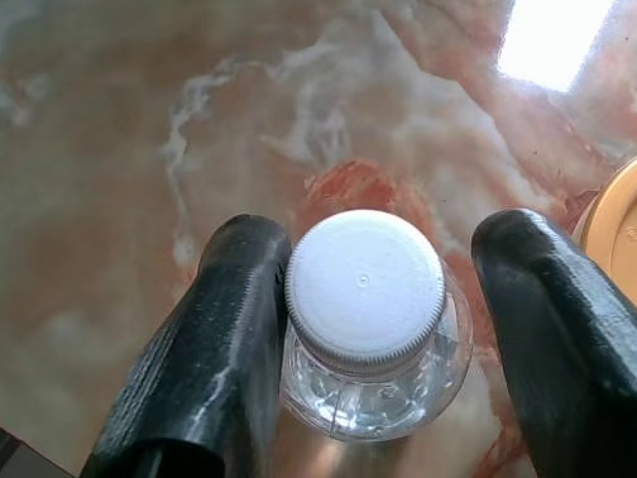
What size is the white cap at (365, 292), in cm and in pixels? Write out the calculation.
Real size ≈ 3.0 cm
Opposite edges: (365, 210), (365, 374)
Size in pixels = 374 - 210 = 164 px
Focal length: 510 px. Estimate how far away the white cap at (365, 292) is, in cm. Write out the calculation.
Depth = focal length × real size / size in pixels = 510 × 3.0 / 164 = 9.3 cm
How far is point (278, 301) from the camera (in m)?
0.09
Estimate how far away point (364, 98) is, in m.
0.27
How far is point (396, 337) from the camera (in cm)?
8.5
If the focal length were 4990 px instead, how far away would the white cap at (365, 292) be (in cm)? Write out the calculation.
Depth = focal length × real size / size in pixels = 4990 × 3.0 / 164 = 91.3 cm
